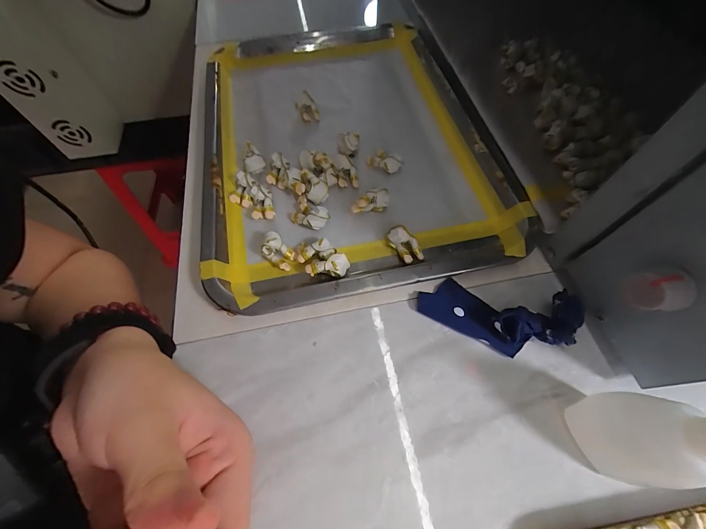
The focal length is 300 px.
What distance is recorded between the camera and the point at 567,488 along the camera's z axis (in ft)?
0.568

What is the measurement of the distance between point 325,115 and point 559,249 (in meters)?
0.253

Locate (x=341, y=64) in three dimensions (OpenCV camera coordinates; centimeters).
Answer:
(-1.4, -23.8, 36.0)

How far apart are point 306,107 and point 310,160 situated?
7.9 cm

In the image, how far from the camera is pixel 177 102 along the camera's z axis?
555 millimetres

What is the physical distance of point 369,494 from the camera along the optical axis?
0.176 metres

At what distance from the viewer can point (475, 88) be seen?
331 millimetres

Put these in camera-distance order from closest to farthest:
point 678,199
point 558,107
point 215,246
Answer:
point 678,199 < point 215,246 < point 558,107

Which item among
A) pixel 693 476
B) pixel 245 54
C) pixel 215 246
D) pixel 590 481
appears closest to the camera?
pixel 693 476

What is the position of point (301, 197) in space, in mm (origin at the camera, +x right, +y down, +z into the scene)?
(-45, -58, 263)

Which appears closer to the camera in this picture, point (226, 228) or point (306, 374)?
point (306, 374)

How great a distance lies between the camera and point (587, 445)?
17.2cm

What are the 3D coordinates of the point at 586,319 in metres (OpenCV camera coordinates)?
(0.162, 0.038, 0.211)

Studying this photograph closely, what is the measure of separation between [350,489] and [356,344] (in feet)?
0.275

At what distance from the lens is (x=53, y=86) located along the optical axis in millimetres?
428

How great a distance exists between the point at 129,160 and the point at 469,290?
2.457 feet

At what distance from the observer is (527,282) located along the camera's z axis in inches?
9.24

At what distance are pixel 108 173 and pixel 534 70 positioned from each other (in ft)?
2.990

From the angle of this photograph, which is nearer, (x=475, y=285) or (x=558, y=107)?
(x=475, y=285)

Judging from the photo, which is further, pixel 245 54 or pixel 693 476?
pixel 245 54

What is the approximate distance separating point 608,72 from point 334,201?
1.000 ft

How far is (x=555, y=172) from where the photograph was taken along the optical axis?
25.6 cm

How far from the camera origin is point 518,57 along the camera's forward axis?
0.336 m
